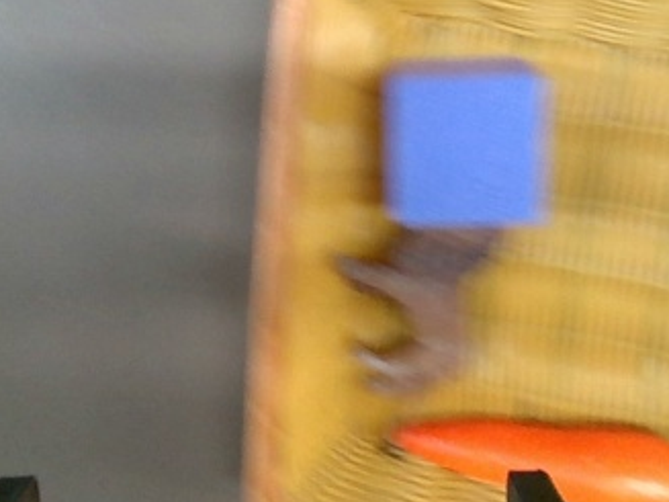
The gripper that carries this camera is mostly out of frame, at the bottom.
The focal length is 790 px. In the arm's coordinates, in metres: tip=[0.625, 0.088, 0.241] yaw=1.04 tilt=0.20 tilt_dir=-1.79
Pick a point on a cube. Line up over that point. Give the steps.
Cube: at (467, 140)
Where the gripper would land: (390, 238)
Error right in the image ≈ 0.036 m
Error up in the image ≈ 0.053 m
Image right, in the arm's axes = (cos(yaw), sin(yaw)) = (cos(1.04), sin(1.04)) = (0.506, 0.862)
Image up, in the arm's axes = (-sin(yaw), cos(yaw)) = (-0.862, 0.506)
Move = error right * image right + error up * image up = 0.036 * (0.506, 0.862) + 0.053 * (-0.862, 0.506) = (-0.027, 0.058) m
Goal = tip + move = (0.625, 0.088) + (-0.027, 0.058) = (0.598, 0.146) m
Distance to move = sqrt((-0.027)^2 + 0.058^2) = 0.064 m
Already lined up (within 0.02 m)? 0.064 >= 0.02, so no
